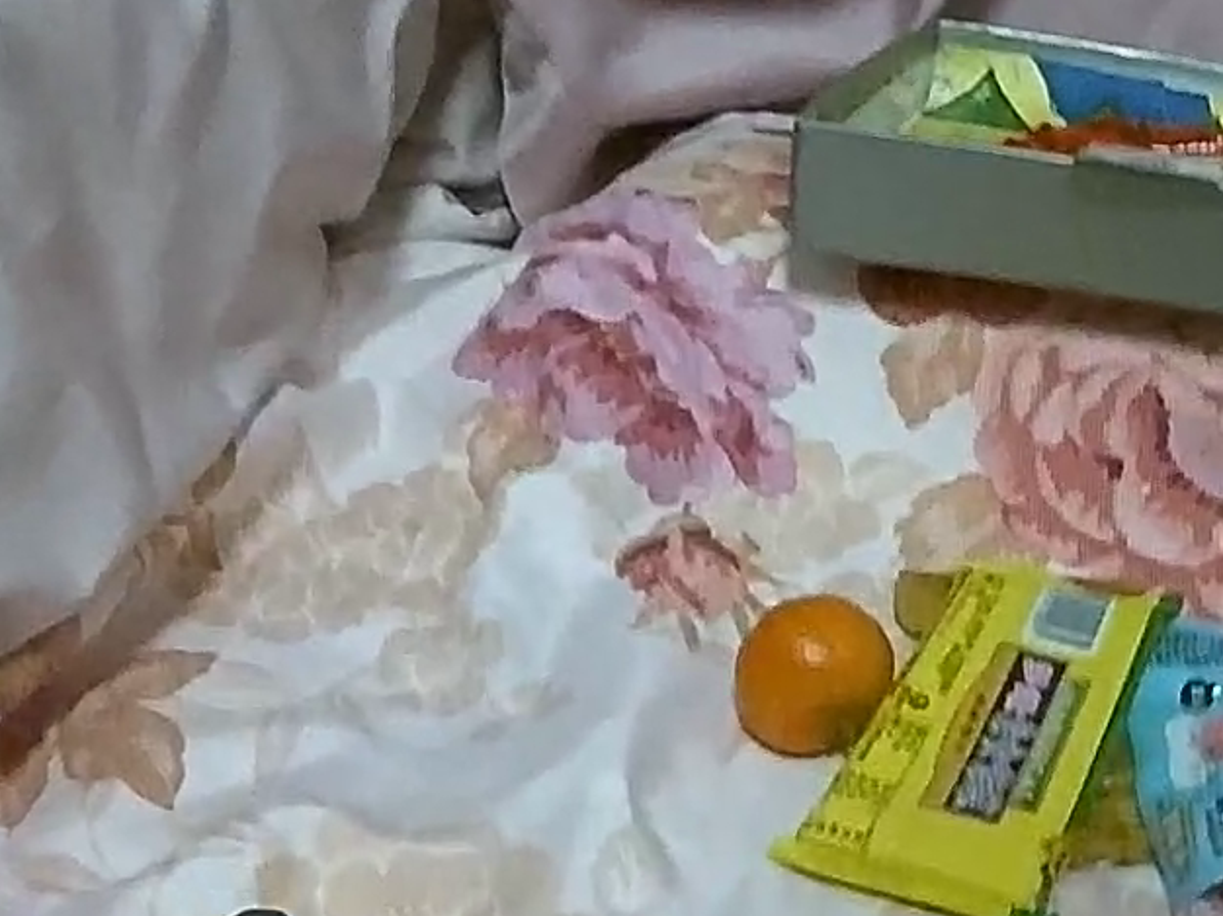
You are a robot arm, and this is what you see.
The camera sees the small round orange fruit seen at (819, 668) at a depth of 12.1 inches.
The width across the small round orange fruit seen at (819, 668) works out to 1.2 inches.
